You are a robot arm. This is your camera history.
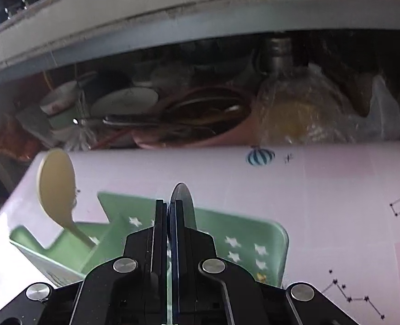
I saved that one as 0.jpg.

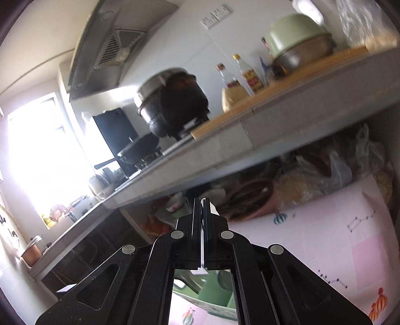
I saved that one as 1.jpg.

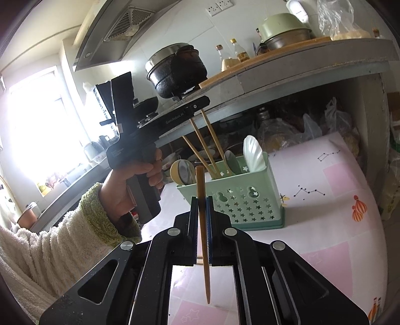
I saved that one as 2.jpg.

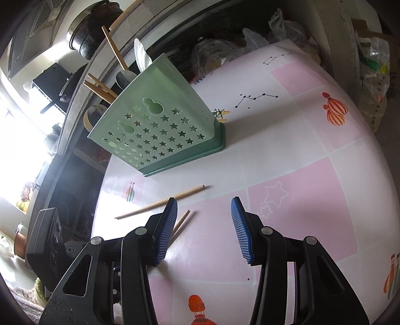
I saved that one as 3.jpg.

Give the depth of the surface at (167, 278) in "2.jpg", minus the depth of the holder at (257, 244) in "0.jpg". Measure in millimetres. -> -106
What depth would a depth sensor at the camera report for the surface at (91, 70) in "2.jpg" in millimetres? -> 1202
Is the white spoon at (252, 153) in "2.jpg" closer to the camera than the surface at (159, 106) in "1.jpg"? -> yes
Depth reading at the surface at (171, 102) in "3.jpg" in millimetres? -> 153
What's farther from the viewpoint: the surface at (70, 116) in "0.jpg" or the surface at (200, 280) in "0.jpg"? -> surface at (70, 116) in "0.jpg"
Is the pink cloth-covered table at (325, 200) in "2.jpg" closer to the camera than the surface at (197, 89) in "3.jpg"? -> yes
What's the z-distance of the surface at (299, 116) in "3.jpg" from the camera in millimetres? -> 156
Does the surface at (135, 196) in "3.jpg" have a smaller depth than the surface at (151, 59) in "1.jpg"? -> yes
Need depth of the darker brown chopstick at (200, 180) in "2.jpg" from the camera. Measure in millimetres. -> 120
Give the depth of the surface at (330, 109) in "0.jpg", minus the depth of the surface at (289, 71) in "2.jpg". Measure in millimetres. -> 129
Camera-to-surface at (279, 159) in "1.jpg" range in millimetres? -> 717
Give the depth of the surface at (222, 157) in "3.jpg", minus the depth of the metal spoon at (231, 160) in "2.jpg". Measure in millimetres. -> -62
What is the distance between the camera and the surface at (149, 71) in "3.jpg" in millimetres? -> 121
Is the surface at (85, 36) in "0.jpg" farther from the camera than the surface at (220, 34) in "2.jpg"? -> no
